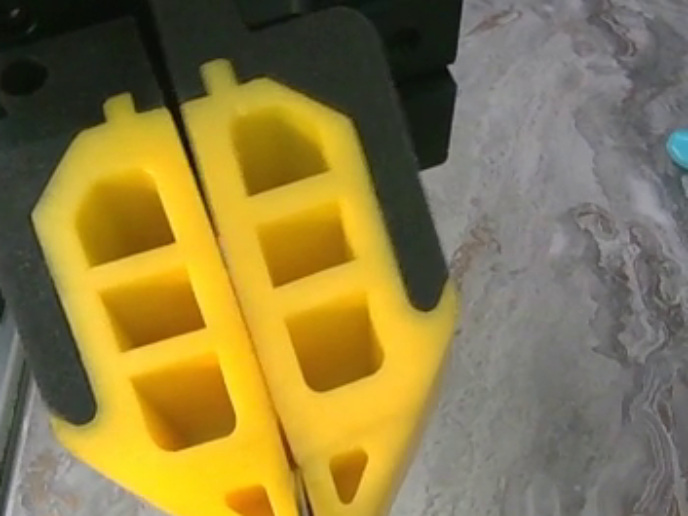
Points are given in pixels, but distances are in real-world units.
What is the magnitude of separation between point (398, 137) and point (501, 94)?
1.336 ft

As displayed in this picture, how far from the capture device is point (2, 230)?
9.1 cm

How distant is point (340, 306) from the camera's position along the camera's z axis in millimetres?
92

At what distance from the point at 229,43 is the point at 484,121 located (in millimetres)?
383

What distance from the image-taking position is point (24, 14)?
0.100m

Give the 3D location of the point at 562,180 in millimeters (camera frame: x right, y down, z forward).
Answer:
(121, -42, 429)

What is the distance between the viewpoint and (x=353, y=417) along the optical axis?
0.090 meters

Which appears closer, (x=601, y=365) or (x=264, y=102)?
(x=264, y=102)

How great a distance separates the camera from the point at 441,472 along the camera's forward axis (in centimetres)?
30.3

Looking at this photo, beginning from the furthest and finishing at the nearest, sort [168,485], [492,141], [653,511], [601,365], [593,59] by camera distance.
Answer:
1. [593,59]
2. [492,141]
3. [601,365]
4. [653,511]
5. [168,485]

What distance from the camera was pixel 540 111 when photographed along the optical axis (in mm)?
472

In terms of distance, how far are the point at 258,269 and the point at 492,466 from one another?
0.242m

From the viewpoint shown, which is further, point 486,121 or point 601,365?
point 486,121

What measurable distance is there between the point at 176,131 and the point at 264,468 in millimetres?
42

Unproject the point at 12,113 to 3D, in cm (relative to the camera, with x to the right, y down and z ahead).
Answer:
(-4.2, -1.8, 9.7)

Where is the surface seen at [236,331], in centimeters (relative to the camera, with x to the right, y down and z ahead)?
(-1.3, 0.9, 8.9)

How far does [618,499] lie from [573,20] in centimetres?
36.2

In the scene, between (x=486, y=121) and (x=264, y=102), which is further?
(x=486, y=121)

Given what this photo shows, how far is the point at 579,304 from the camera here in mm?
368

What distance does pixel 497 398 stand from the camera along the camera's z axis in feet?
1.080

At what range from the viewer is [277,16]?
0.320 ft

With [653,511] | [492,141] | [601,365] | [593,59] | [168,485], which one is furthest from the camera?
[593,59]

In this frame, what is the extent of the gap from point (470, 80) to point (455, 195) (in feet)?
0.358
